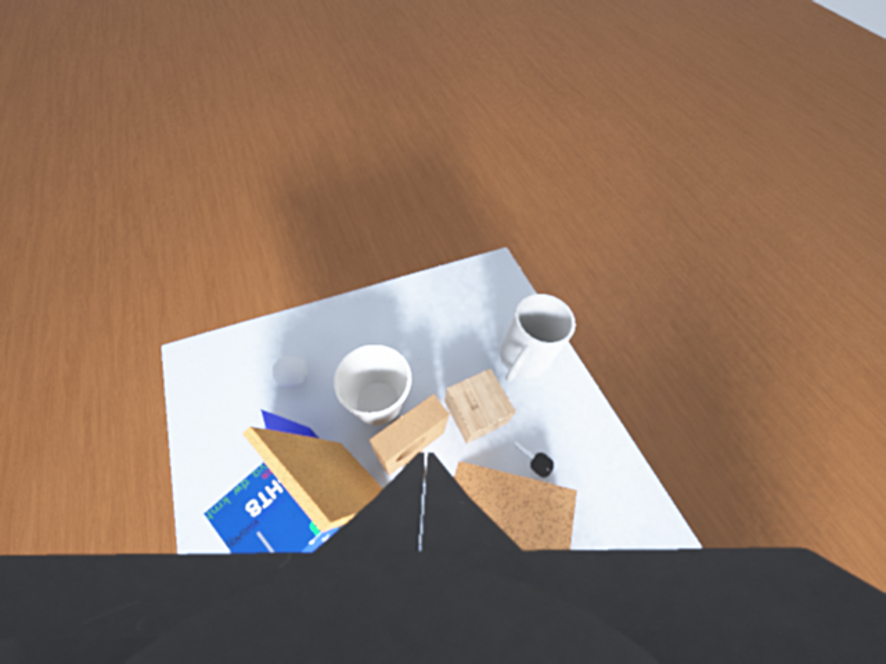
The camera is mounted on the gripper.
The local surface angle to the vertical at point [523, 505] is 67 degrees.
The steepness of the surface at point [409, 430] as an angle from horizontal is 0 degrees.
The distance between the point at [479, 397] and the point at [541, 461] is 0.12 m.
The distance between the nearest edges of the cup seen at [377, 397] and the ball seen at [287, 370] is 0.06 m.
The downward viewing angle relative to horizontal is 60 degrees.
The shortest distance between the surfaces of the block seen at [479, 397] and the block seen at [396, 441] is 0.02 m.
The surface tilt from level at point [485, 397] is 0 degrees.
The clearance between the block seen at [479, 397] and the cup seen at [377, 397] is 0.05 m.
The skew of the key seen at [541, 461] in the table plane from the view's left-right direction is 40 degrees.
